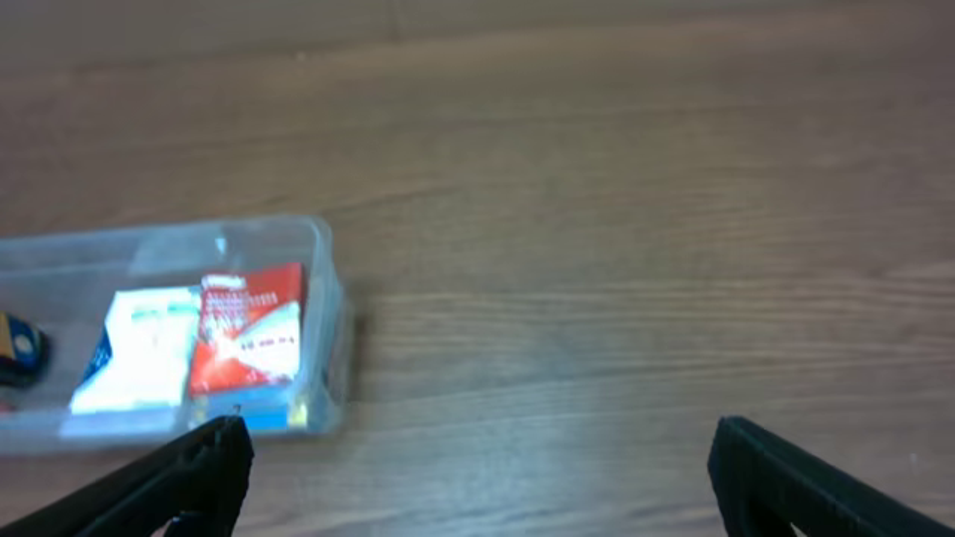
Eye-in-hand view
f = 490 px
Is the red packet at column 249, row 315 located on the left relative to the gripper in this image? Yes
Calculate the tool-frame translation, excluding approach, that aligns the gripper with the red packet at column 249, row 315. Left 15.4 centimetres; down 9.6 centimetres
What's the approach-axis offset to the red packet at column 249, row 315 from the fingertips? Roughly 21.3 centimetres
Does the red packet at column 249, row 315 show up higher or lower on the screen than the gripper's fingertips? Higher
